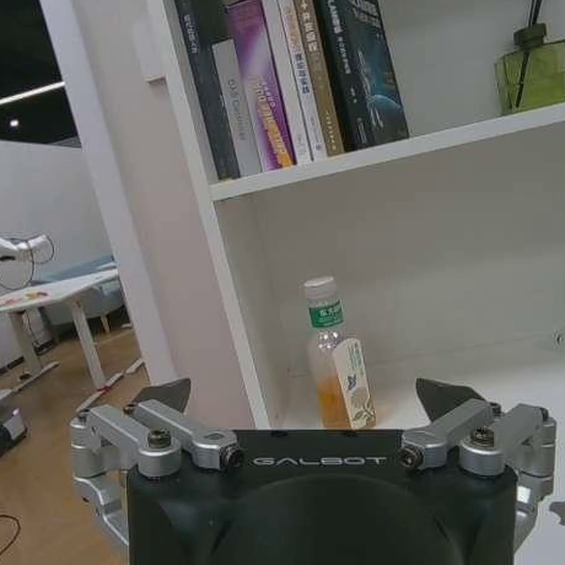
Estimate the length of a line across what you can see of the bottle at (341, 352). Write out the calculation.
Physical span ≈ 6.6 cm
Edges: (308, 360), (360, 349)
Span in the image = √((360 - 308)² + (360 - 349)²) = 53 px
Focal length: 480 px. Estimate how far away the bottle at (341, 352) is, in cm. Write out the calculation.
Depth = focal length × physical span / span in the image = 480 × 6.6 / 53 = 59.8 cm
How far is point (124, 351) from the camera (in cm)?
405.1
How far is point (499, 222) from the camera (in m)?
0.736
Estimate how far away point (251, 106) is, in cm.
58.1
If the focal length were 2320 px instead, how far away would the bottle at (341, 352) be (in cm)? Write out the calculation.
Depth = focal length × physical span / span in the image = 2320 × 6.6 / 53 = 288.9 cm
